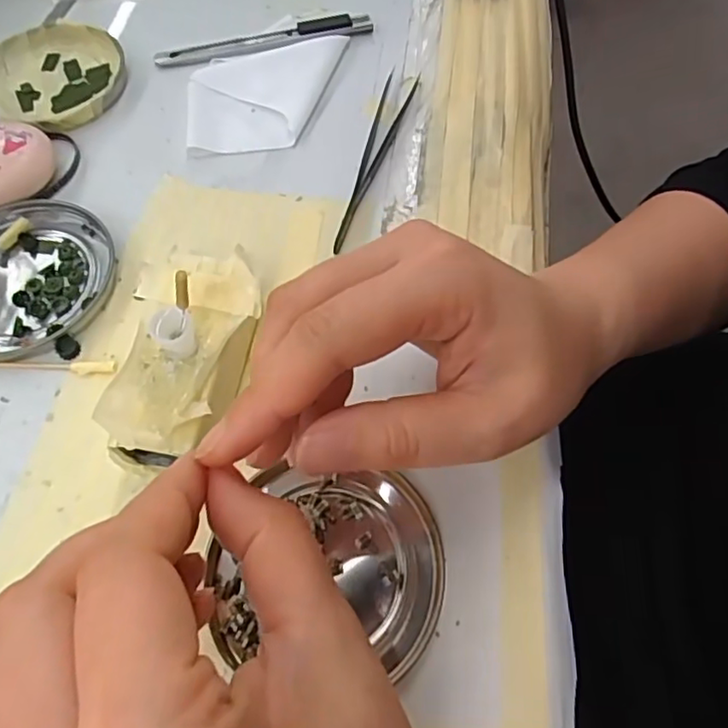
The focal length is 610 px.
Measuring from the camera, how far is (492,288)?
171 millimetres

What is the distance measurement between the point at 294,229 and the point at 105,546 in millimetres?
187

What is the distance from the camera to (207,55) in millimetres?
332

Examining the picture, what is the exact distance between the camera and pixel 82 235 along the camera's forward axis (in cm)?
28.7

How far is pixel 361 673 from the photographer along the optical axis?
0.14 meters

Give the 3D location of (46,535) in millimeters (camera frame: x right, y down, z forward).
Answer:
(-113, 59, 234)

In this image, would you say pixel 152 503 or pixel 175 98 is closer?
pixel 152 503

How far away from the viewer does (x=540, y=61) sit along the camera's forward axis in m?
0.34

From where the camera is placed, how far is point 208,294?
9.29 inches

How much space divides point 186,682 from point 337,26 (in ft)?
1.10

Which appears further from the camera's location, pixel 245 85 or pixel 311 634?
pixel 245 85

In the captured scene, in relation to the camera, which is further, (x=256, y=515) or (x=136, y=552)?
(x=256, y=515)

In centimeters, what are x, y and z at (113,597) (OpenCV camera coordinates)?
(-4.7, 4.2, 12.4)

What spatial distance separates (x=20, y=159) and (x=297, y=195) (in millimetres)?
128

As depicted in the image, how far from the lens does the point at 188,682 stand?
4.55 inches

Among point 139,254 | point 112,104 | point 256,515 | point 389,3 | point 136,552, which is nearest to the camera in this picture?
point 136,552

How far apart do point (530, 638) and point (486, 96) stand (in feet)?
0.83

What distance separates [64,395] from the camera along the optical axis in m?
0.26

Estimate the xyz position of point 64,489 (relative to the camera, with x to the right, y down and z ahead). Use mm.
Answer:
(-111, 44, 242)

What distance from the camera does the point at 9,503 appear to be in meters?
0.24

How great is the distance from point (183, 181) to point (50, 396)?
0.389 ft

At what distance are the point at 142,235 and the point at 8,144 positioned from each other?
0.07m

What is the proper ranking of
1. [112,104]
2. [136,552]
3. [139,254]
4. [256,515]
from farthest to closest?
[112,104], [139,254], [256,515], [136,552]
